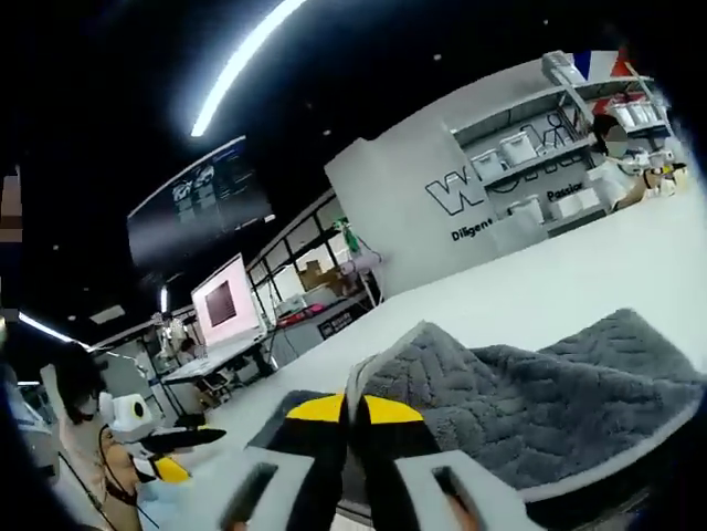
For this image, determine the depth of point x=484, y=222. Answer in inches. 88.8 in
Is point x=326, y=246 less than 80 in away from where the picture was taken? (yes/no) No
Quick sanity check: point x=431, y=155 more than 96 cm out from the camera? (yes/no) Yes
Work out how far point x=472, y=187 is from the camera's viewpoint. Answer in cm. 221.5 cm
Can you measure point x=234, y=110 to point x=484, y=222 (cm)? 291.3 cm
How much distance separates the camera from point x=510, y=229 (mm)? 1204 mm
